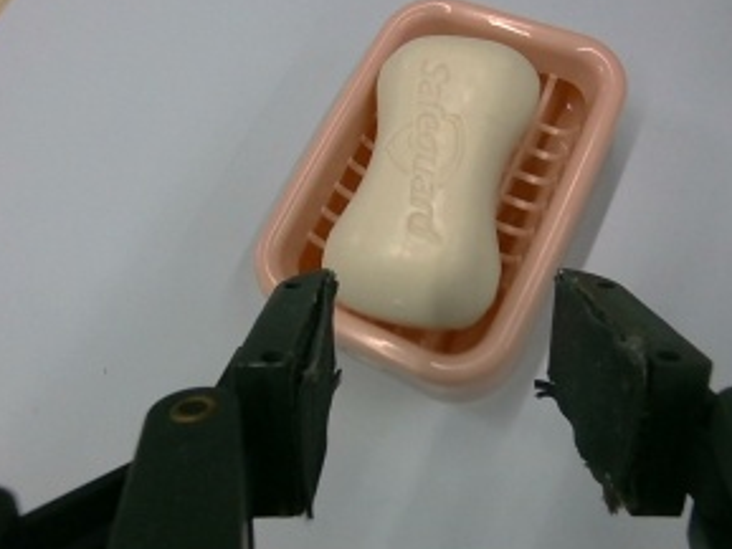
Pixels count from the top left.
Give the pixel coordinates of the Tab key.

no Tab key visible

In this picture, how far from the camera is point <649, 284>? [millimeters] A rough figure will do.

178 mm

